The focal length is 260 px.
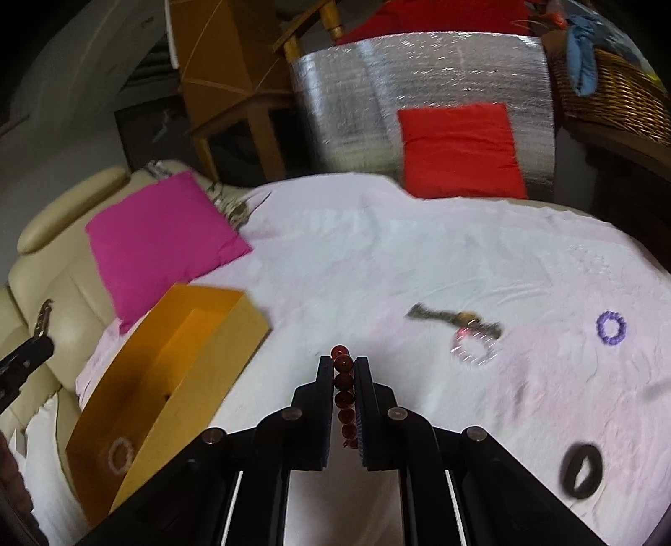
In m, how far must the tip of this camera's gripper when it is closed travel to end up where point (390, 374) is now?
0.124

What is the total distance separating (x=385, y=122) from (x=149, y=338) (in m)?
1.009

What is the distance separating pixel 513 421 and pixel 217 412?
28.9 centimetres

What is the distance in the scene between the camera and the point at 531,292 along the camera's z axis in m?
0.260

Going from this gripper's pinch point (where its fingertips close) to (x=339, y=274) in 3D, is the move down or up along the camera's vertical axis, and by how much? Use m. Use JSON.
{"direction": "up", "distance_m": 0.069}

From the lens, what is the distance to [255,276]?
0.459 metres

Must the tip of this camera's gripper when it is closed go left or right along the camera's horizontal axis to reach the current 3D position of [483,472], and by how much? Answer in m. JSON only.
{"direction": "right", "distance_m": 0.037}

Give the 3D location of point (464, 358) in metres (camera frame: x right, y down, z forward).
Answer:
(0.120, 0.060, 0.224)

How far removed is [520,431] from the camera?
15.0 centimetres

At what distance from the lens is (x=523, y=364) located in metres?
0.196

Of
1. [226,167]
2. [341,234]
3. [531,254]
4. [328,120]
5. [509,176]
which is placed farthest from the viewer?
[226,167]

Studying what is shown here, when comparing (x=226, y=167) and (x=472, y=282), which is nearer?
(x=472, y=282)

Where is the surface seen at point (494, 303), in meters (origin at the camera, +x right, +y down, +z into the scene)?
(0.181, 0.009, 0.265)

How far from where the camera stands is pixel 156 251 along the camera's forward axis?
0.482 metres

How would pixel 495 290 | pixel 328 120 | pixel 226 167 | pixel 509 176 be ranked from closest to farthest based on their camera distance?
1. pixel 495 290
2. pixel 509 176
3. pixel 328 120
4. pixel 226 167

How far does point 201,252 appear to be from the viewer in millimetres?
535

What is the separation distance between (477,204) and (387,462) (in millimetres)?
604

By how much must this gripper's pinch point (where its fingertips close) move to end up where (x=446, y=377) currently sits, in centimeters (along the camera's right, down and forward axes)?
(9.7, 3.8, 8.6)

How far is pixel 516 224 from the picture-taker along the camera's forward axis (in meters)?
0.404

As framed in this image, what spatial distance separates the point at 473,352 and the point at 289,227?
20.96 inches

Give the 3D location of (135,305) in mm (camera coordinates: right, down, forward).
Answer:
(-462, 22, 450)

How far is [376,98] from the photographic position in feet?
2.508

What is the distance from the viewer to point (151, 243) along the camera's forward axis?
0.481 metres

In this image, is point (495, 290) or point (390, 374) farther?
point (495, 290)

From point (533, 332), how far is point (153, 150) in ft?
16.144

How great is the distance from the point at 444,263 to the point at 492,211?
10.06 inches

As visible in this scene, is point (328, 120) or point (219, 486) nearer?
point (219, 486)
